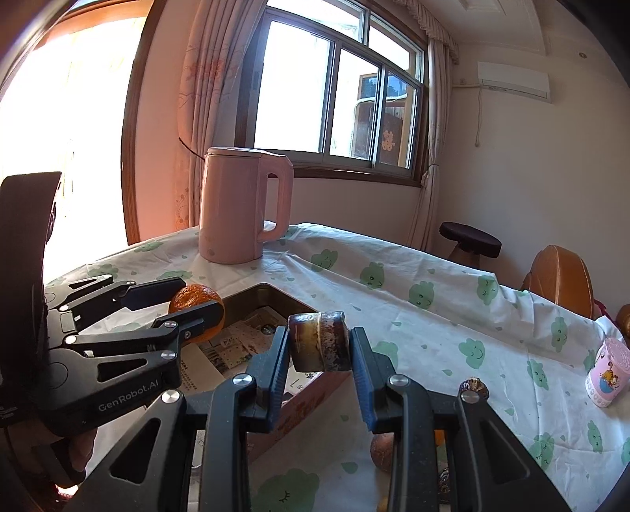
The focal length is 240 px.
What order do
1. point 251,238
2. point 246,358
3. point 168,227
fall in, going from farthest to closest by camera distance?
1. point 168,227
2. point 251,238
3. point 246,358

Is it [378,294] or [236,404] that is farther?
[378,294]

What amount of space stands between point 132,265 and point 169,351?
383 millimetres

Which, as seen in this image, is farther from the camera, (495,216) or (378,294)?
(495,216)

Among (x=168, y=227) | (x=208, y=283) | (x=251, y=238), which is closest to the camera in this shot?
(x=208, y=283)

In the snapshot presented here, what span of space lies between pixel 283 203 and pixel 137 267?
11.94 inches

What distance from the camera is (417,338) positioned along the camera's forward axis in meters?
0.30

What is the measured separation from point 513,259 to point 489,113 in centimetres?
148.8

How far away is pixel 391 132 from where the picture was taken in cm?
179.3

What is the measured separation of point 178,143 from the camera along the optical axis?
0.79 m

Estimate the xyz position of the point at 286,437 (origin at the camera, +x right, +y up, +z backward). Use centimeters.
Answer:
(-2.7, -13.9, -16.8)

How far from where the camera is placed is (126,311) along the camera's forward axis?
0.882 ft

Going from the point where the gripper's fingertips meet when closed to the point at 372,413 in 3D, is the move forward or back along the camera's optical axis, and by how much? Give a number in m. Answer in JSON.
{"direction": "back", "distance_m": 0.064}

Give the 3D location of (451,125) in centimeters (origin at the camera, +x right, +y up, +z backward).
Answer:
(138.7, 151.5, -189.8)

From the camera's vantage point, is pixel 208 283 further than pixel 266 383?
Yes

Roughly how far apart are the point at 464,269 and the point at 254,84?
1.21 metres

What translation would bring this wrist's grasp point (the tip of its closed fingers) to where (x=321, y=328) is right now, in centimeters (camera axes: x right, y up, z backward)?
(0.1, 1.0, 1.8)

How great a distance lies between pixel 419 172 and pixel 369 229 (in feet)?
2.83

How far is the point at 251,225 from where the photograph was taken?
435mm

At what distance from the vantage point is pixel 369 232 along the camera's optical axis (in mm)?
1904

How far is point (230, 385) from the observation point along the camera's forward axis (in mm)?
72

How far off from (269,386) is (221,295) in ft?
0.98

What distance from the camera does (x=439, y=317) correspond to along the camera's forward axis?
34.3 centimetres

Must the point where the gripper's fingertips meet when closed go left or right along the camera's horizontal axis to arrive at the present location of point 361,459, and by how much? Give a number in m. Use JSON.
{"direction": "right", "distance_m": 0.035}

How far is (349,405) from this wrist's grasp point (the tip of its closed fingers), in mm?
121

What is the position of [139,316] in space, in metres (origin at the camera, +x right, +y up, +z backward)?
(-0.249, -0.063, -0.266)

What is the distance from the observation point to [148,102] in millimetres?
633
